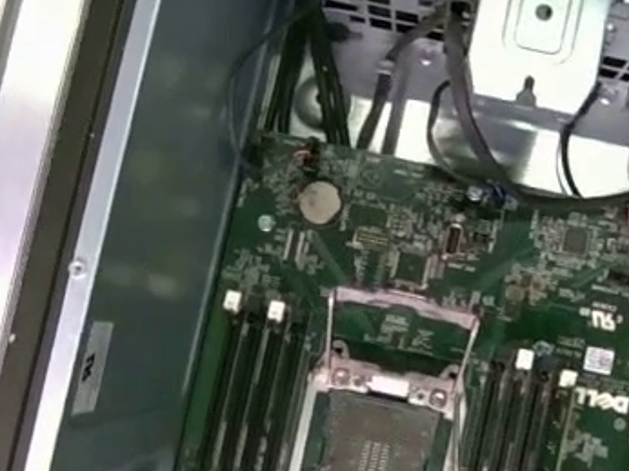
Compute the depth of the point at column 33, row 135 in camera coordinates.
It's 0.398 m away.
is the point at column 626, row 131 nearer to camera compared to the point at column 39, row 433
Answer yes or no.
no
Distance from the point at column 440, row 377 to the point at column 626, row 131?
Around 0.156 m, point to point.
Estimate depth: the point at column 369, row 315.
Estimated at 0.342 m.
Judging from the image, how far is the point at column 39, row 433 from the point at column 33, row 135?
0.235 m or so.
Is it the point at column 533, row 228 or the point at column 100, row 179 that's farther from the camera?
The point at column 533, row 228 is further away.
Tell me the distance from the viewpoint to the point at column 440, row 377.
Somewhere near 0.332 m.
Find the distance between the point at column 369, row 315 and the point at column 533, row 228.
About 0.089 m apart.
